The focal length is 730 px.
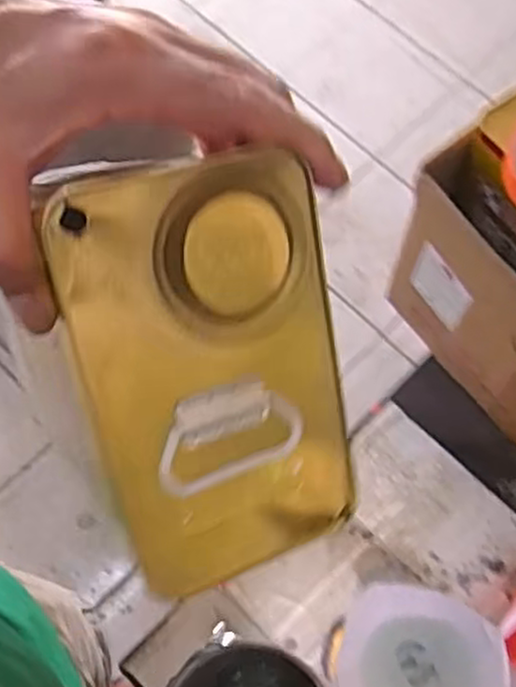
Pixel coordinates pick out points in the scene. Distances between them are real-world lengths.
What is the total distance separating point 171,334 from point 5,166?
81 mm

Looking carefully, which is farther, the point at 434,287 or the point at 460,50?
the point at 460,50

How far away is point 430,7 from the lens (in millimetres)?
1910

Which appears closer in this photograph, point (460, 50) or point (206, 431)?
point (206, 431)

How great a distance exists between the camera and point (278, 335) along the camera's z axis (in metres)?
0.293

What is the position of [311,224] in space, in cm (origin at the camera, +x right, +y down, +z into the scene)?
(2.1, -4.4, 28.8)

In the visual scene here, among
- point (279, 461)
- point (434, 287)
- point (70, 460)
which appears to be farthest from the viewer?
point (70, 460)

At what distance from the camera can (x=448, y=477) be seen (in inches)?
26.66

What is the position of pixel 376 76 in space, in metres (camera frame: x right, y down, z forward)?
(0.279, -0.612, 1.798)

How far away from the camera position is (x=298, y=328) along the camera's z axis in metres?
0.296

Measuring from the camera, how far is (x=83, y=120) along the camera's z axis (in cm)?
26.5

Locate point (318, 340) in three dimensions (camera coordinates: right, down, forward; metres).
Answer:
(0.025, 0.000, 0.301)

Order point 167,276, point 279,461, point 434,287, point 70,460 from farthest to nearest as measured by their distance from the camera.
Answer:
point 70,460 > point 434,287 > point 279,461 > point 167,276

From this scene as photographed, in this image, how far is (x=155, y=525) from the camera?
11.08 inches

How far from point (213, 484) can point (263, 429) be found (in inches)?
1.21

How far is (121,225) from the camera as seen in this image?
0.252m

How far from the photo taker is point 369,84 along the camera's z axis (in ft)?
5.925

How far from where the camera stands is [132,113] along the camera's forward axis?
266 millimetres

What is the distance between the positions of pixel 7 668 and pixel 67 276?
0.709 ft

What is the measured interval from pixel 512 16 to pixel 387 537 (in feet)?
5.195

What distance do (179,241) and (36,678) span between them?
252 mm

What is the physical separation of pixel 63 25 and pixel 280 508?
0.646ft

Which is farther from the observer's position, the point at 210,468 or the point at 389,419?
the point at 389,419
